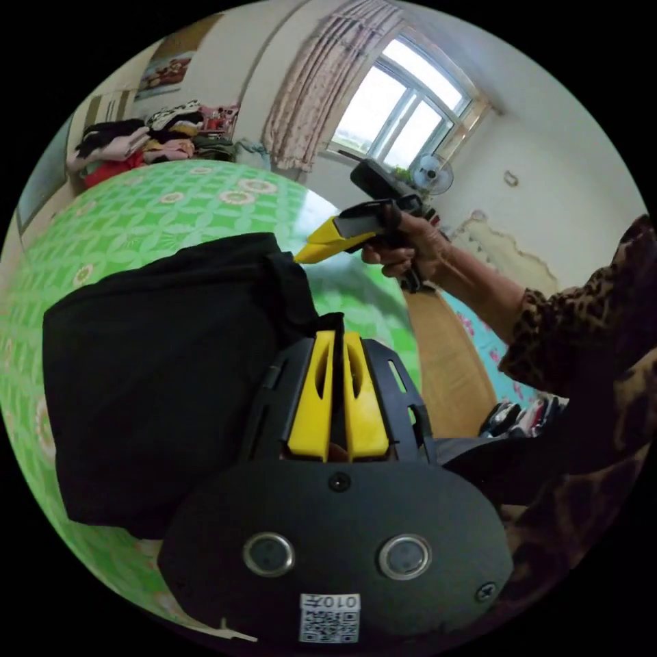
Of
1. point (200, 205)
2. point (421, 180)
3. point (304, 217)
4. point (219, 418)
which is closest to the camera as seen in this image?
point (219, 418)

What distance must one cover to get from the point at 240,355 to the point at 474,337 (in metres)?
1.815

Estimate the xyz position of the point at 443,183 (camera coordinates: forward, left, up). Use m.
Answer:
(1.810, -1.500, 2.029)

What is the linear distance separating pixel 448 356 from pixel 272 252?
1186mm

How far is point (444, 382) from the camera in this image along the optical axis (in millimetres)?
952

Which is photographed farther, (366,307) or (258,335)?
(366,307)

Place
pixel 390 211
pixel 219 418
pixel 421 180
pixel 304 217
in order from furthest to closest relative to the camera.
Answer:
pixel 421 180
pixel 304 217
pixel 390 211
pixel 219 418

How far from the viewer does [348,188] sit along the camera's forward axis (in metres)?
2.229

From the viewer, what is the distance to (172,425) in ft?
0.427

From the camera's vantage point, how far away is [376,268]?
447mm

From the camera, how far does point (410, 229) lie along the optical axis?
0.816ft

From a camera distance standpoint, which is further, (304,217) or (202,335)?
(304,217)

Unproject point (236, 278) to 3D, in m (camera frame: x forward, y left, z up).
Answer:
(0.237, 0.128, 0.079)

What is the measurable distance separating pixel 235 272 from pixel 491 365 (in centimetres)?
194.2

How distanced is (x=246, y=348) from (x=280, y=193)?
0.549 meters

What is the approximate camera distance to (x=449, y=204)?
8.169 feet

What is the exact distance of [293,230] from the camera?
15.84 inches

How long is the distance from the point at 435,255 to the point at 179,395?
1.302 feet

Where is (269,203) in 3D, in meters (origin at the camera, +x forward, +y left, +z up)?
(0.435, 0.164, 0.360)

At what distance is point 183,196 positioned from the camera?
12.83 inches

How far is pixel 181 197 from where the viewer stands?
321 millimetres

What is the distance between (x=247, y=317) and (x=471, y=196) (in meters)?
3.823
